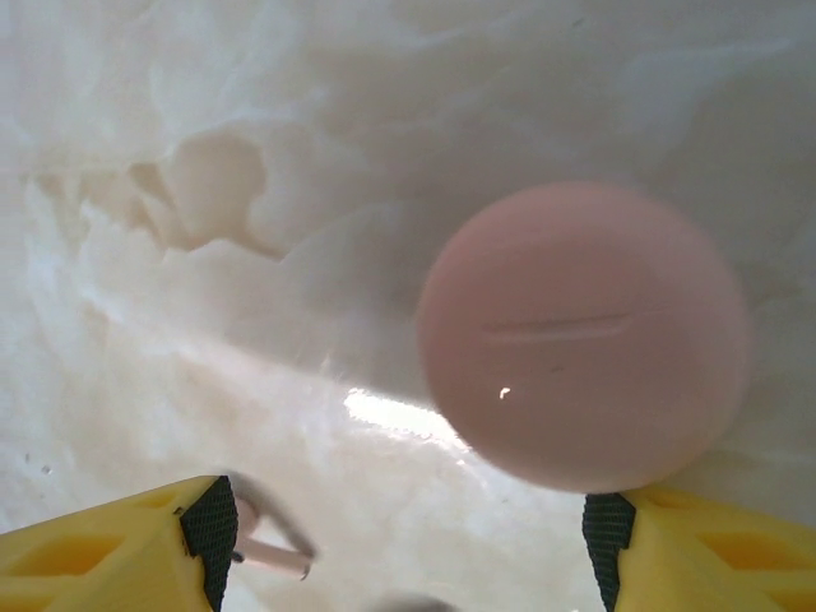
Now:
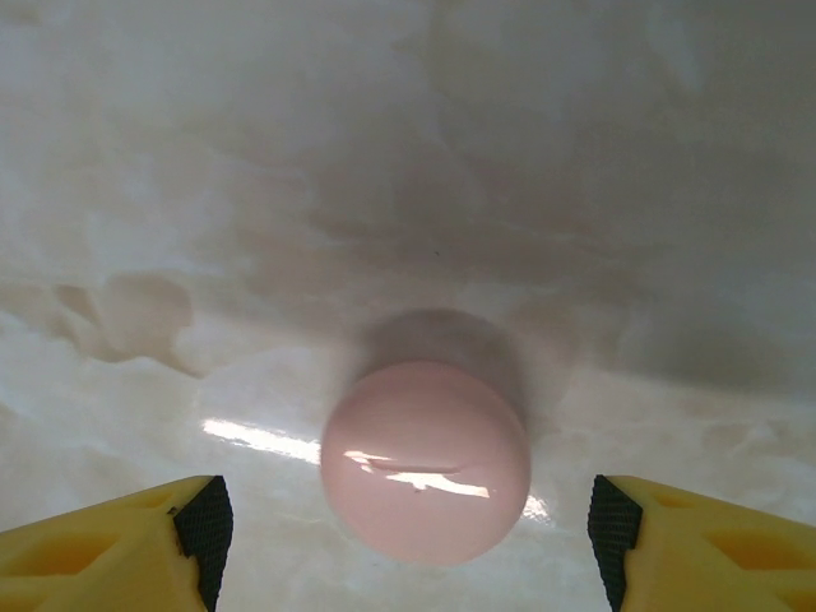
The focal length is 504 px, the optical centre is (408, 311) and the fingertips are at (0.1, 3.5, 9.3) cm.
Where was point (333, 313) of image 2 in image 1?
[432, 144]
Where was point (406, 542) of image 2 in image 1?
[544, 451]
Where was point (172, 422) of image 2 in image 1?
[253, 317]
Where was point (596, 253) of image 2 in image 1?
out of view
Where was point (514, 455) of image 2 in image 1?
[712, 299]
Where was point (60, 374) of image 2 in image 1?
[143, 270]
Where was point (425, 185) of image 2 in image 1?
out of view
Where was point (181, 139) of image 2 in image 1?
out of view
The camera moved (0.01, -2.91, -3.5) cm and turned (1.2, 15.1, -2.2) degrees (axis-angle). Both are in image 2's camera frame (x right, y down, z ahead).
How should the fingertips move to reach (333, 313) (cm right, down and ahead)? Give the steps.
Same point in image 1: (432, 144)
Lens distortion: small
Corrected for the turn = (432, 144) rotated by (-1.2, -15.1, 2.2) degrees = (304, 151)
Disparity in y = 151 − 313 = -162 px
Pixels from centre = 151 − 311 = -160 px
Depth = (focal length × move down − pixels from centre × move ahead) / disparity = (504 × (-2.91) − (-160) × (-3.5)) / (-162) = (-1466.64 − 560) / (-162) = -2026.64 / (-162) = 12.5 cm
Right of the camera = (x − centre x) × depth / focal length = (333 − 408) × 12.5 / 504 = -1.9 cm
Down from the camera = (y − centre y) × depth / focal length = (313 − 311) × 12.5 / 504 = 0.0 cm
From the fingertips = (right, down, depth) − fingertips = (-1.9, 0.0, 12.5) − (0.1, 3.5, 9.3) = (-2.0, -3.5, 3.2) cm
Between the fingers? no
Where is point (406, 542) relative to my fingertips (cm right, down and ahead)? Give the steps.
Same point in image 1: (544, 451)
Lens distortion: small
Corrected for the turn = (544, 451) rotated by (-1.2, -15.1, 2.2) degrees = (403, 460)
Disparity in y = 460 − 542 = -82 px
Pixels from centre = 460 − 311 = 149 px
Depth = (focal length × move down − pixels from centre × move ahead) / disparity = (504 × (-2.91) − 149 × (-3.5)) / (-82) = (-1466.64 − (-521.5)) / (-82) = -945.14 / (-82) = 11.5 cm
Right of the camera = (x − centre x) × depth / focal length = (406 − 408) × 11.5 / 504 = 0.0 cm
Down from the camera = (y − centre y) × depth / focal length = (542 − 311) × 11.5 / 504 = 5.3 cm
From the fingertips = (right, down, depth) − fingertips = (0.0, 5.3, 11.5) − (0.1, 3.5, 9.3) = (-0.1, 1.8, 2.2) cm
Between the fingers? no
